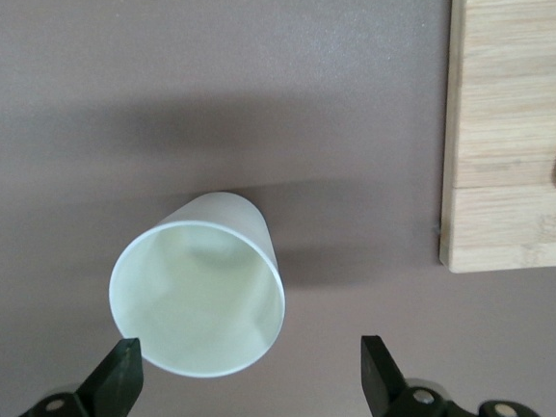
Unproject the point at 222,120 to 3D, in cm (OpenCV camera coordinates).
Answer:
(-3.2, -5.0, 21.3)

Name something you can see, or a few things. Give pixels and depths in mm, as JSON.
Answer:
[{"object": "cup", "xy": [198, 297], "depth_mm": 213}]

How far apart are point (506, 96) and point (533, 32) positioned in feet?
0.106

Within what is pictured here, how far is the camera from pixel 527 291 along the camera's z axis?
0.817 feet

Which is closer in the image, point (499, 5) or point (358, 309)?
point (499, 5)

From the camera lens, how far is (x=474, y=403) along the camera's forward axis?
10.96 inches

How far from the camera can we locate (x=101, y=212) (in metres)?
0.230

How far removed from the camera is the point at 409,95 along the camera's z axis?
0.209 m

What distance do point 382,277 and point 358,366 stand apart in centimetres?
7.2

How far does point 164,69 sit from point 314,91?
84mm

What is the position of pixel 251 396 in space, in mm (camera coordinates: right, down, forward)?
(-19, 139, 275)

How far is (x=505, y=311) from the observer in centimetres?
25.4

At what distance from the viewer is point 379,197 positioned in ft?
0.749

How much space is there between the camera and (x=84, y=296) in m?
0.248

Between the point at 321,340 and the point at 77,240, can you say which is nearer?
the point at 77,240

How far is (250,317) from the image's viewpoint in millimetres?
197

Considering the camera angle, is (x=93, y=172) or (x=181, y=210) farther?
(x=93, y=172)

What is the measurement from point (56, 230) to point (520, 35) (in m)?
0.286
